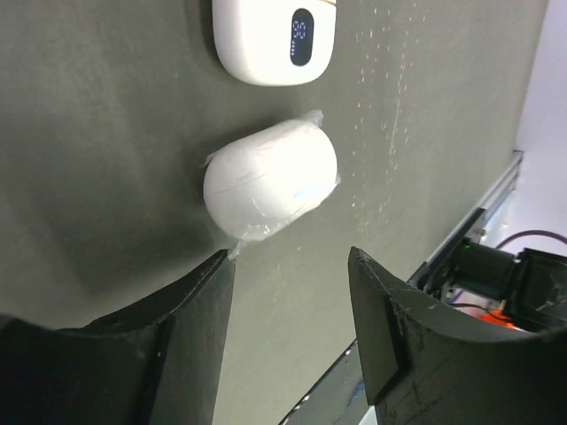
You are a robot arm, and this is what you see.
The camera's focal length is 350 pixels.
Does this frame include the dark display? yes
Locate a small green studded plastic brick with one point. not in this picture
Find the dark table and give the pixel. (106, 133)
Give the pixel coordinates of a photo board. not in this picture
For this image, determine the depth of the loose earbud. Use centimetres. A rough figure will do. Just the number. not visible
Distance of the spot at (296, 408) from the lens in centimetres? A rough figure will do. Just the number. 25
